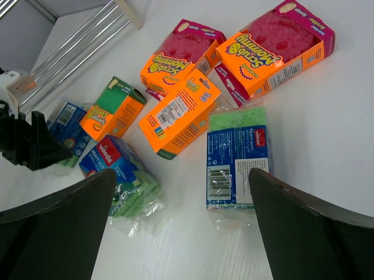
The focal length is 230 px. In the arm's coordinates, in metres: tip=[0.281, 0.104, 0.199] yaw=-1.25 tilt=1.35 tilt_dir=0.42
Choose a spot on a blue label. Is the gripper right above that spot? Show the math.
Blue label: pixel (236, 160)
Going straight down, the gripper lands at: (230, 205)
Error right in the picture ≈ 0.013 m
Error up in the picture ≈ 0.048 m
Picture right, in the arm's axes = (cos(yaw), sin(yaw)) = (cos(-1.25), sin(-1.25)) = (0.315, -0.949)
Picture up, in the arm's axes = (-sin(yaw), cos(yaw)) = (0.949, 0.315)
Move = error right · picture right + error up · picture up = 0.013 · (0.315, -0.949) + 0.048 · (0.949, 0.315) = (0.050, 0.003) m
New position = tip + move = (0.281, 0.104) + (0.050, 0.003) = (0.331, 0.107) m
Distance to move = √(0.050² + 0.003²) = 0.050 m
Lined up (within 0.02 m)? 0.050 ≥ 0.02, so no
